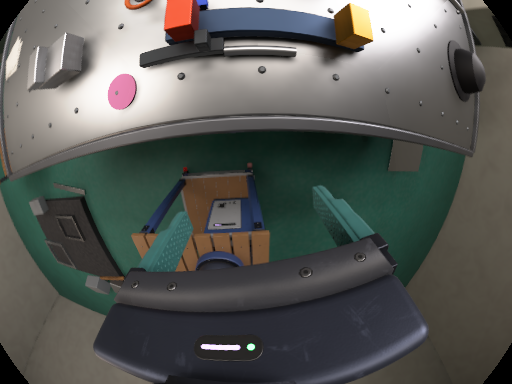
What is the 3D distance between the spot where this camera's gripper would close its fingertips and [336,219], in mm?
76

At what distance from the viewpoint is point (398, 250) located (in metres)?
2.13

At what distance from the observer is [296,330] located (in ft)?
0.12

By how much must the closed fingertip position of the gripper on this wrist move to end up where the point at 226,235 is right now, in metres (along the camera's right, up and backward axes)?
(-0.099, -0.140, -0.467)

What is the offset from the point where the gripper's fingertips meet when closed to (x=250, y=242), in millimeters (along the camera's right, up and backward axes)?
(-15, -178, -513)

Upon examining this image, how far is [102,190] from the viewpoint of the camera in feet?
4.38

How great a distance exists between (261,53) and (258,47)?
0.02 m

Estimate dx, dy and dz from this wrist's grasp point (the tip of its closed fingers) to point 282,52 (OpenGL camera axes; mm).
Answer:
(72, 362, -195)

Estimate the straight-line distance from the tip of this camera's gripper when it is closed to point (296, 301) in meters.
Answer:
0.11

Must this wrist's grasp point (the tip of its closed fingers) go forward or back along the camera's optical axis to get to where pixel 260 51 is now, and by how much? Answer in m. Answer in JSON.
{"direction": "forward", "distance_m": 0.192}

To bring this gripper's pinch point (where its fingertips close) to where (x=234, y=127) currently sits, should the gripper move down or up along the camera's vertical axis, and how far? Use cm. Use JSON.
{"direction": "up", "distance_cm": 17.0}

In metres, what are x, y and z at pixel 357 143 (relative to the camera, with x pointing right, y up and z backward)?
(0.895, 0.428, -1.365)

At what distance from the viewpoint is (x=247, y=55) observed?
0.37m

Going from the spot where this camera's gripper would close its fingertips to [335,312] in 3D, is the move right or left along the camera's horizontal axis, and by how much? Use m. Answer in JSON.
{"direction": "right", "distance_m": 0.027}

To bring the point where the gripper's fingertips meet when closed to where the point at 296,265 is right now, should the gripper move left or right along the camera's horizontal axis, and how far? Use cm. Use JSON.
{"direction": "right", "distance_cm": 2.0}

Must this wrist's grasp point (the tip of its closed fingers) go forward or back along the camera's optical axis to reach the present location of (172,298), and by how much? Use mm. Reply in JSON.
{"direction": "back", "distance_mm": 100}

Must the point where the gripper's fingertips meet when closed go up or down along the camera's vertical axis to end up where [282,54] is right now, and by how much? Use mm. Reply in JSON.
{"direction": "up", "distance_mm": 360}

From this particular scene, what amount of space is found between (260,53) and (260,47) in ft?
0.05

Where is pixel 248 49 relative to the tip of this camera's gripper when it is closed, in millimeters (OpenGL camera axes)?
(-12, 360, -186)

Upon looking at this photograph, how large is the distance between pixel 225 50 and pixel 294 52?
0.561ft
